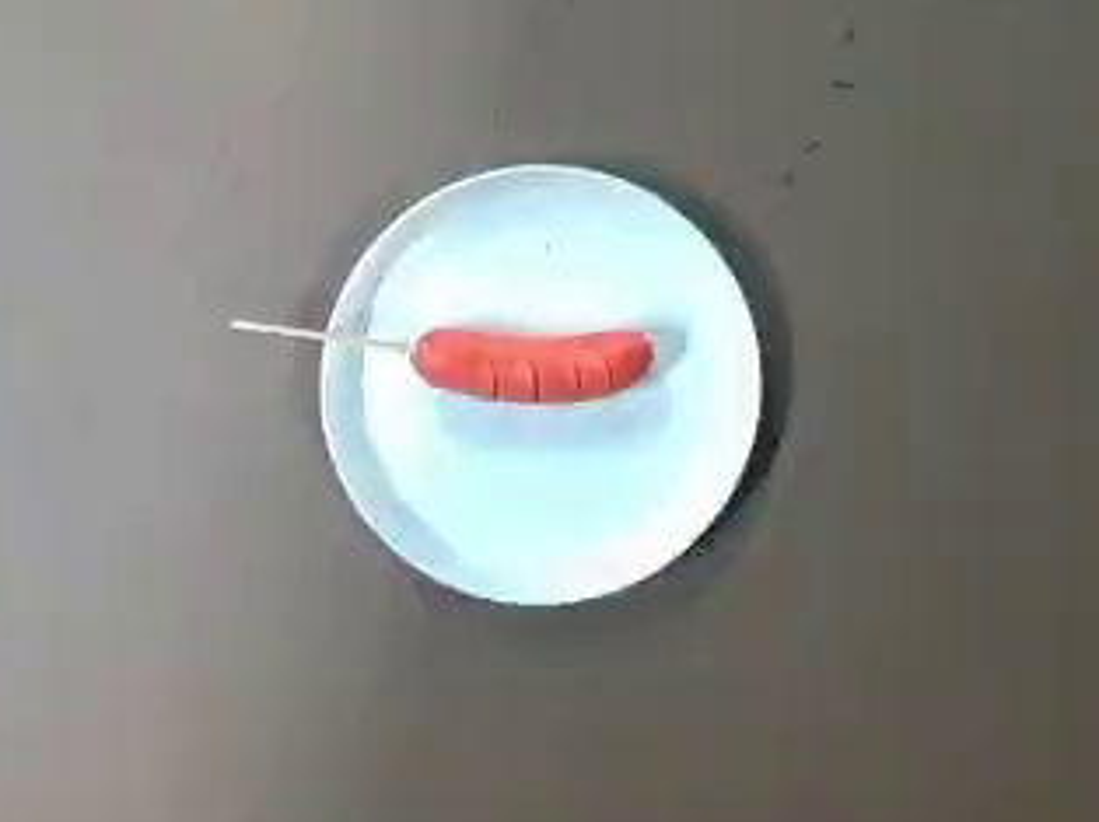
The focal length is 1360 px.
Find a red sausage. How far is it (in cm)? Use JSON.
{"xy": [470, 362], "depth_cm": 55.3}
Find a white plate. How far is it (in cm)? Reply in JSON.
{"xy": [516, 501], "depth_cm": 59.1}
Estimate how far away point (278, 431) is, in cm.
59.3
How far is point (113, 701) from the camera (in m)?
0.617
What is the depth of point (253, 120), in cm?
57.0
